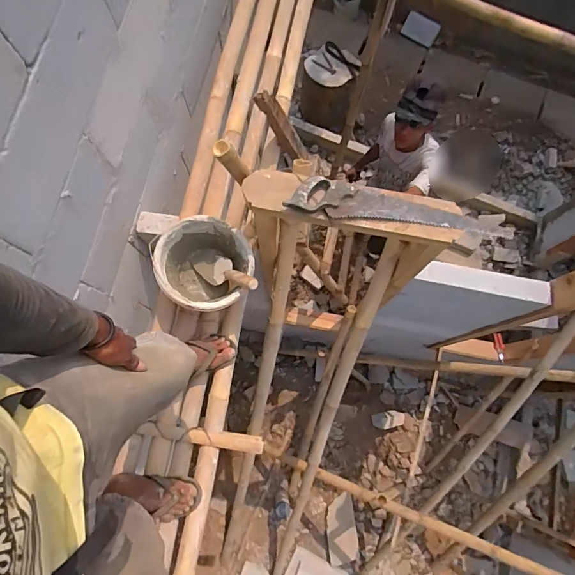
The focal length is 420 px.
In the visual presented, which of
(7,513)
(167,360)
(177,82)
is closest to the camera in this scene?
(7,513)

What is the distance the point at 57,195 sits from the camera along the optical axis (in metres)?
0.947

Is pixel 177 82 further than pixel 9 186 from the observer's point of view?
Yes

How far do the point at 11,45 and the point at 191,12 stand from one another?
3.290 feet

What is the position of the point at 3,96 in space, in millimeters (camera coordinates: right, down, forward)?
(-496, -334, 726)

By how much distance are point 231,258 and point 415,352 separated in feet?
6.328

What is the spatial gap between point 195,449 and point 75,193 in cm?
76.4

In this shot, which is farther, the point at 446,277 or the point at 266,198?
the point at 446,277

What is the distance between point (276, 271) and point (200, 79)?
952 mm

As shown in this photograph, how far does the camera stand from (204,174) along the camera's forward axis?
1419 mm

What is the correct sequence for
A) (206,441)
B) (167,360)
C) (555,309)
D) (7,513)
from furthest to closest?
(555,309)
(206,441)
(167,360)
(7,513)

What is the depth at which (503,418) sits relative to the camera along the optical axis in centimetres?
172.5

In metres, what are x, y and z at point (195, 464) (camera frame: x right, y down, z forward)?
(-0.264, 0.506, 1.191)

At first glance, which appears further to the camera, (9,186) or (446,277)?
(446,277)

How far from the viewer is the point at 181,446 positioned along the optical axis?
1.199m

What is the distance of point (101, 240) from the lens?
47.29 inches

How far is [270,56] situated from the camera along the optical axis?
150.8 centimetres

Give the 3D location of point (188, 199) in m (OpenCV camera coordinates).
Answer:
(-0.338, -0.301, 1.416)

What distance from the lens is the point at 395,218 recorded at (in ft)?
3.342

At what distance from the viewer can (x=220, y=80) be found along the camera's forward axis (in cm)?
147.3

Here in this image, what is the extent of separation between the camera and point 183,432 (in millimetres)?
1211

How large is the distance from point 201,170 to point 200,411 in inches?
31.38

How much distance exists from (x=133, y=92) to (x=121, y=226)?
0.395m
